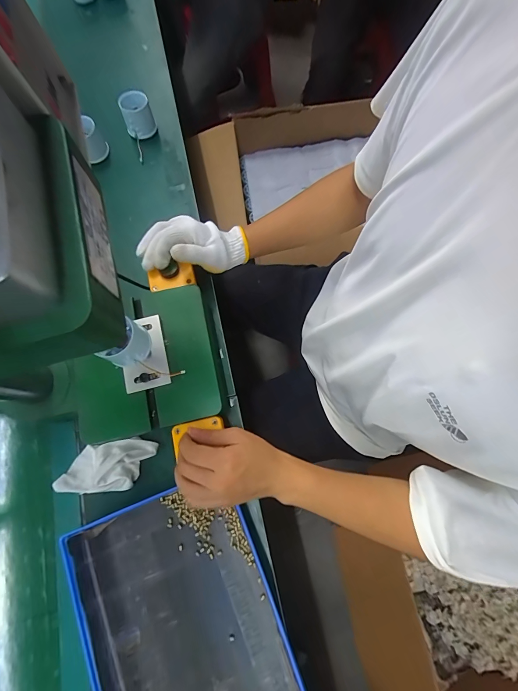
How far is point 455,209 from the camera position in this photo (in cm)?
23.7

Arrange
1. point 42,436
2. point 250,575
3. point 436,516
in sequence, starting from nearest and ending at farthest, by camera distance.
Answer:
point 436,516
point 250,575
point 42,436

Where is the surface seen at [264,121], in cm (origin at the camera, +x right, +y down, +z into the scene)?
(2.0, -74.4, 104.5)

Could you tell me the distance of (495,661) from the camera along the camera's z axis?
3.104 ft

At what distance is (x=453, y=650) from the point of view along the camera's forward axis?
986 millimetres

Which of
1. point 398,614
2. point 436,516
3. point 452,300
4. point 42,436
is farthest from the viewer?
point 398,614

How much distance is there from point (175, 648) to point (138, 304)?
469 mm

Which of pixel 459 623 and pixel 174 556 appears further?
pixel 459 623

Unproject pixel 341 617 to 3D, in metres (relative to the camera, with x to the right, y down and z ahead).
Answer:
(0.249, 0.820, 0.952)

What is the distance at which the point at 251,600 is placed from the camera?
0.424 m

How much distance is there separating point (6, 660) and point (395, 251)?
0.715 metres

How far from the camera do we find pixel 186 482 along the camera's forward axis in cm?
34.9

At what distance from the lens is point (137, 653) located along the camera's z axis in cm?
41.2

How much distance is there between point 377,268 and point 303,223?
22.2 centimetres

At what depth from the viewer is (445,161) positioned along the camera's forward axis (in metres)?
0.240

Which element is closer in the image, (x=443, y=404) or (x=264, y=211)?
(x=443, y=404)

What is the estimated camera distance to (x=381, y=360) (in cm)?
34.3

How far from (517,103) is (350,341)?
0.269 m

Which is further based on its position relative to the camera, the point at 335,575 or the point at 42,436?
the point at 335,575

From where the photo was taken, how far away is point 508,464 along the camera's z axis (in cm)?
22.3

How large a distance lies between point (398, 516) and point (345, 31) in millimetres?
1325

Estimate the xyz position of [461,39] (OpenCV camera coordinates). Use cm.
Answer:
(14.7, -22.2, 22.8)

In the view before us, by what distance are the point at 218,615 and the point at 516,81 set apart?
60.8 cm
